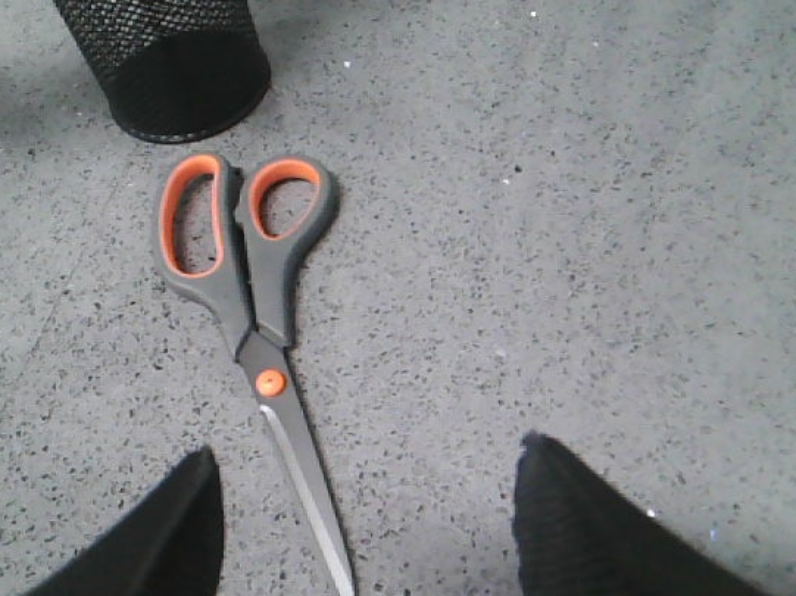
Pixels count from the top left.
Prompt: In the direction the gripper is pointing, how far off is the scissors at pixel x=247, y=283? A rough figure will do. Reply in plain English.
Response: Roughly 171mm.

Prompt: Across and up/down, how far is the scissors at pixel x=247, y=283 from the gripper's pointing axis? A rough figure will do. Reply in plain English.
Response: Move 48mm to the left and 22mm down.

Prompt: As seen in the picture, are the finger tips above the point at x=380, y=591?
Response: Yes.

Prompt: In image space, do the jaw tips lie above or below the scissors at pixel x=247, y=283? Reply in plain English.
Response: The jaw tips appear below the scissors at pixel x=247, y=283 in the photo.

